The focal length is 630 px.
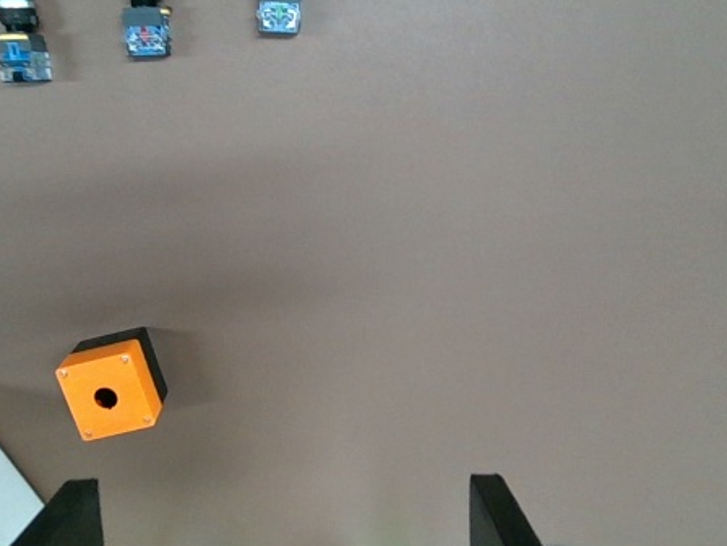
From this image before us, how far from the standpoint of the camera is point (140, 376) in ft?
1.884

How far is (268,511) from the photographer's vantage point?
2.290 feet

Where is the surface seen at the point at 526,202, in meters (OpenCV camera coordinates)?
(0.156, -0.068, 0.613)

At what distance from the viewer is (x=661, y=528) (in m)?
0.752

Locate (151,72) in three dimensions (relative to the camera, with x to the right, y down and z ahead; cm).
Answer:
(-18.9, -17.8, 54.4)

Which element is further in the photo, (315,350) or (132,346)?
(315,350)

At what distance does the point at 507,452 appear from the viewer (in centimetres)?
70.0

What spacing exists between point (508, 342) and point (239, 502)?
1.121 ft

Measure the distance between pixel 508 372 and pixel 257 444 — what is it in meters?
0.277

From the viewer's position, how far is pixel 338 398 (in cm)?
66.2

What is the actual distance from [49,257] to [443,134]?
1.291 ft

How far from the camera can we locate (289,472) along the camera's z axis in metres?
0.684

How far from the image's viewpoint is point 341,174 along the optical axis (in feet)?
1.931

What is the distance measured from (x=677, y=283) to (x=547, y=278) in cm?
13.5

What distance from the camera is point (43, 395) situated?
0.629m

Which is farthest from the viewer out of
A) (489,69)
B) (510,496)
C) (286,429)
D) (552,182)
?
(286,429)

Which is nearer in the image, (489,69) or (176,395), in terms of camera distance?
(489,69)

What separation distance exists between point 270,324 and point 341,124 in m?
0.209

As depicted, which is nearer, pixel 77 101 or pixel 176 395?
pixel 77 101

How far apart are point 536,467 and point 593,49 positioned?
438mm

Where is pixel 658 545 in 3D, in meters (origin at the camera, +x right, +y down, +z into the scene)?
(0.344, 0.319, 0.759)

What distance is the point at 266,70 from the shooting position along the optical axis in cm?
55.3

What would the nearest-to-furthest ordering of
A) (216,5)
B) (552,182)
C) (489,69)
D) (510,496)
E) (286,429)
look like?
(510,496), (216,5), (489,69), (552,182), (286,429)
